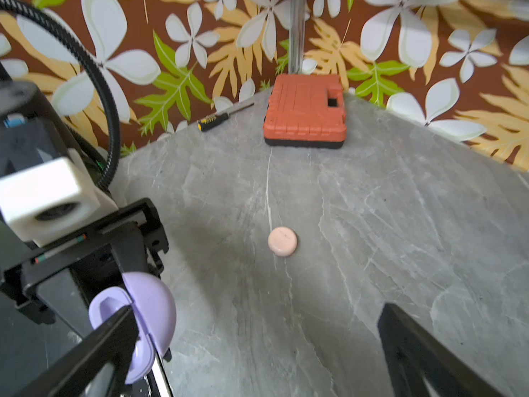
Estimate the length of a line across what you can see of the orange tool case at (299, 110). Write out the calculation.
Physical size ≈ 18.5 cm
Edges: (267, 110), (345, 111)
Size in pixels = √((345 − 267)² + (111 − 110)²) = 78 px
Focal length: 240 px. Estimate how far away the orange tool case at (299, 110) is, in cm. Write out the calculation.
Depth = focal length × physical size / size in pixels = 240 × 18.5 / 78 = 56.9 cm
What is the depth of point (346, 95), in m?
0.730
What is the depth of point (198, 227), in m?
0.462
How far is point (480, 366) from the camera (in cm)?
29.2
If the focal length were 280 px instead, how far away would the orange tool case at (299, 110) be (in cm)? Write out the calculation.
Depth = focal length × physical size / size in pixels = 280 × 18.5 / 78 = 66.4 cm
